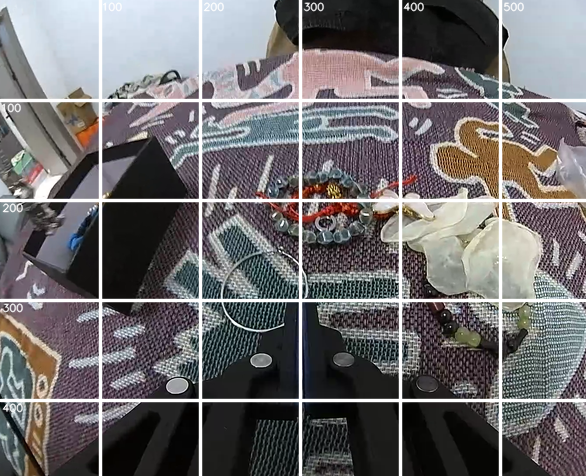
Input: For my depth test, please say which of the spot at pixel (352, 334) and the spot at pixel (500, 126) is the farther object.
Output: The spot at pixel (500, 126)
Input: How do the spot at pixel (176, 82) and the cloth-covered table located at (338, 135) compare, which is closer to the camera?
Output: The cloth-covered table located at (338, 135)
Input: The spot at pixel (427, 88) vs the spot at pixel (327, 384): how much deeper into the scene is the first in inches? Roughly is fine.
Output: 7 in
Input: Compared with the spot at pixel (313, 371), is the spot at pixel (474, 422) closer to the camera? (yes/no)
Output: Yes
